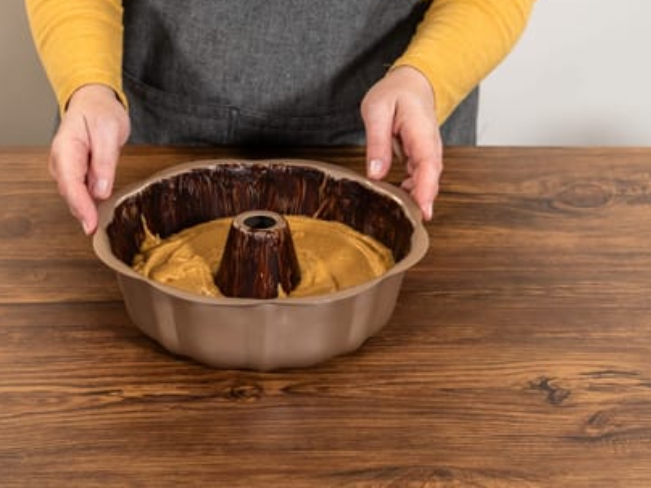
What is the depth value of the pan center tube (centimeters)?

116.8

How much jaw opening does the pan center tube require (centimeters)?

6.8

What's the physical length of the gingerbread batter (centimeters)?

20.7

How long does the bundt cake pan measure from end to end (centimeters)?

25.0

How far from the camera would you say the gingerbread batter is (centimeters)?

126.7

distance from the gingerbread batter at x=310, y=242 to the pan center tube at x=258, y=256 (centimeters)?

10.8

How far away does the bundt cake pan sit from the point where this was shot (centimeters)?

112.1

